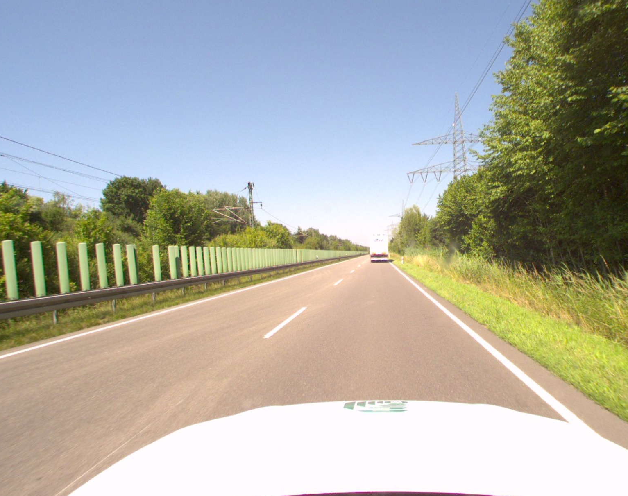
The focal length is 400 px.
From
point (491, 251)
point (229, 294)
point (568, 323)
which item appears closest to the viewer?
point (568, 323)

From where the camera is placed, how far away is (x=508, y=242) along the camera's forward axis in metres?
19.2

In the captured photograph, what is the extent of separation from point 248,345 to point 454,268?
16.6m

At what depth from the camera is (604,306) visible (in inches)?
258

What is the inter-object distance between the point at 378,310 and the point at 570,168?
6357 mm

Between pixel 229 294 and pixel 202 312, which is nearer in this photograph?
pixel 202 312

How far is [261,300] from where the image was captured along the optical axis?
45.4 ft

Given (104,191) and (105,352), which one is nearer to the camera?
(105,352)

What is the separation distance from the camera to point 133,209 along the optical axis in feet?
244

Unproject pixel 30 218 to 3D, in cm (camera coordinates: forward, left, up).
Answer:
(1396, 878, 92)

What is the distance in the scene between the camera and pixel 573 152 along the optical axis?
388 inches

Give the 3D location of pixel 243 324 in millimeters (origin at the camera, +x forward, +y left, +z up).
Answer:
(8984, 1469, -1654)

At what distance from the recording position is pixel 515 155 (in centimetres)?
1128

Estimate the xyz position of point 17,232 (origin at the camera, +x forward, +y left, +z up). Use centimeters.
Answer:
(1293, 847, 42)

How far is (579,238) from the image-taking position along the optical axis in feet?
37.9

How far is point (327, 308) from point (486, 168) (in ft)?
32.9

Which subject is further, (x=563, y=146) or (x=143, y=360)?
(x=563, y=146)

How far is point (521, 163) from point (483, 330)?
19.0 feet

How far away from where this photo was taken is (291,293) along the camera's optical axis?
50.5 ft

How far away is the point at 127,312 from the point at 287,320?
15.7 ft

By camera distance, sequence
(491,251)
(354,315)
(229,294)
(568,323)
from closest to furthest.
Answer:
(568,323) < (354,315) < (229,294) < (491,251)

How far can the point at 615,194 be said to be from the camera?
954 centimetres

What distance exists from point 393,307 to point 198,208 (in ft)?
53.2
